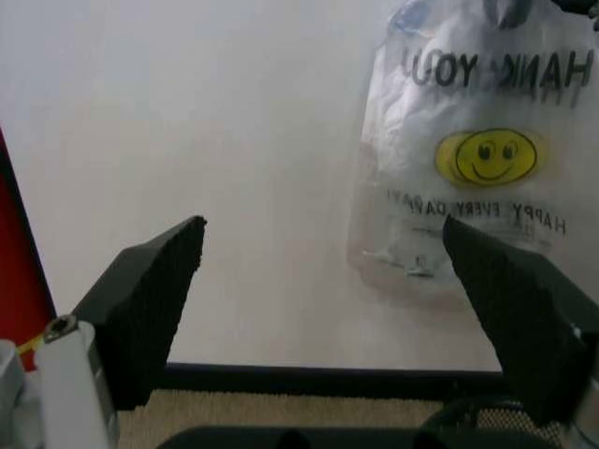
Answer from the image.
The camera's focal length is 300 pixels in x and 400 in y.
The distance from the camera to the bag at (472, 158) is 0.42 m.
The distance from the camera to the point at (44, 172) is 0.52 m.
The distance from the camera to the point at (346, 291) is 0.54 m.
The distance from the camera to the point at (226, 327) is 0.58 m.
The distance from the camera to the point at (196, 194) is 0.51 m.
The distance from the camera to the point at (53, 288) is 0.58 m.
